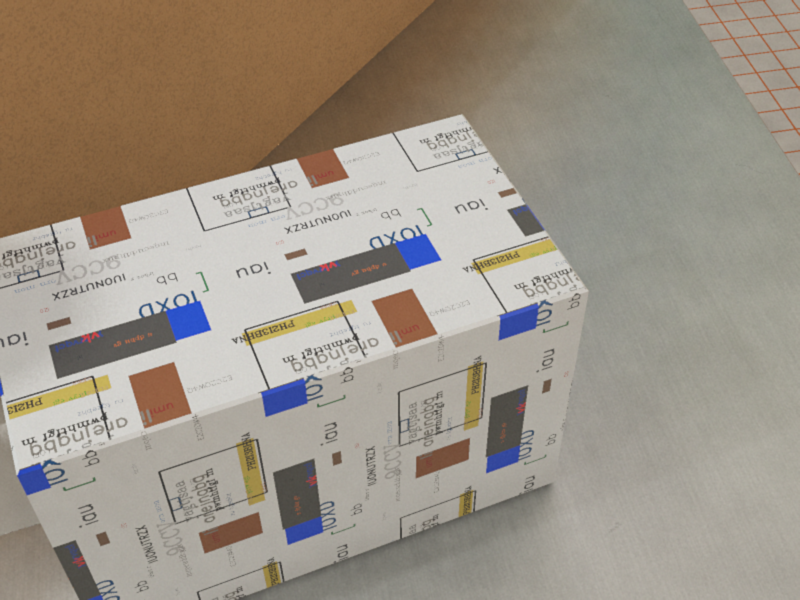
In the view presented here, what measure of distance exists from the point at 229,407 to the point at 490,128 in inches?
8.43

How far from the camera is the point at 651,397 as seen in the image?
32.0cm

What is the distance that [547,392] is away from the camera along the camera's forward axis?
0.867 ft

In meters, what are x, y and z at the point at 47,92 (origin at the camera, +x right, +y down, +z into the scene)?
(-0.094, -0.055, 0.287)

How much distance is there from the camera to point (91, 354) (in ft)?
0.750

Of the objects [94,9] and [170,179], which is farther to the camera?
[170,179]

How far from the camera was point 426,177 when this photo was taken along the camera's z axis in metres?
0.265

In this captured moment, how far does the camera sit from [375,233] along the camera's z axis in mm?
252

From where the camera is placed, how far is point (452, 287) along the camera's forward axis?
9.47 inches

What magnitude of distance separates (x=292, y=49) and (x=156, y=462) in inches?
7.84

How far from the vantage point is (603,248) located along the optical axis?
361 millimetres

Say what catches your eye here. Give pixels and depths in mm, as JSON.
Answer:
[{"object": "box", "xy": [285, 365], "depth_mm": 226}]

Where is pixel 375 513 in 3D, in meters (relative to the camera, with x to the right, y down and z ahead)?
(-0.006, 0.054, 0.273)

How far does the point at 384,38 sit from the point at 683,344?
18.3 cm

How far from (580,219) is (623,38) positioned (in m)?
0.110

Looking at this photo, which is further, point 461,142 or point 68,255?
point 461,142

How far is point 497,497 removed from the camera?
0.961 ft
